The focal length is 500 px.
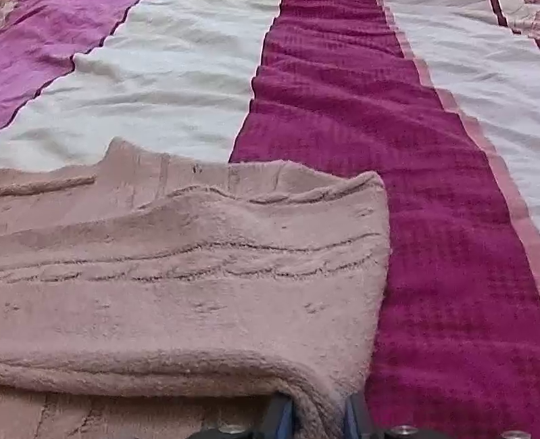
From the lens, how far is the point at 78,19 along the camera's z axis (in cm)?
89.0

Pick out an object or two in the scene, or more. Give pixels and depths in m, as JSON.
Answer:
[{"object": "cardigan", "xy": [123, 285], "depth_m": 0.235}]

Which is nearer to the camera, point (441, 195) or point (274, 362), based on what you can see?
point (274, 362)

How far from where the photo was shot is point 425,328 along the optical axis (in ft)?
0.687

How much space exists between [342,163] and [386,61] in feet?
0.912

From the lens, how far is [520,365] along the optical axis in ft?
0.595

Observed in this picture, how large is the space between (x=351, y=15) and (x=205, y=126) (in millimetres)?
498

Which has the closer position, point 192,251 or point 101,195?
point 192,251

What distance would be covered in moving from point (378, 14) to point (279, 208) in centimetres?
64.1

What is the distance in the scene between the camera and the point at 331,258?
243 millimetres

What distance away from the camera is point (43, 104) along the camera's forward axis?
54.9 centimetres

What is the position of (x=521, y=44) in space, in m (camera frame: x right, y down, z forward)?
(0.355, -0.267, 0.642)

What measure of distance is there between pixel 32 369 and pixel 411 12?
0.818 meters

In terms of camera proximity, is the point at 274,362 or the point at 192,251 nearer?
the point at 274,362

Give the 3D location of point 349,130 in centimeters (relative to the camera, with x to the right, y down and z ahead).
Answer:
(6.0, -6.9, 38.4)

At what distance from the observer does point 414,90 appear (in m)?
0.473

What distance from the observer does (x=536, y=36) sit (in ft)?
2.363

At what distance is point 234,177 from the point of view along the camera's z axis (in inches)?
12.88
